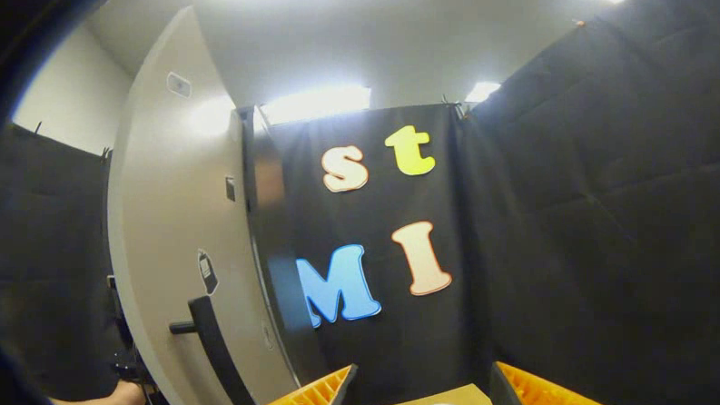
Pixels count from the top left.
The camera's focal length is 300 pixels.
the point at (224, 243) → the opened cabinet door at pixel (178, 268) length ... 14.0 cm
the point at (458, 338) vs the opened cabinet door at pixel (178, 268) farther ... the point at (458, 338)
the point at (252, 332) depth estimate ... 35.0 cm
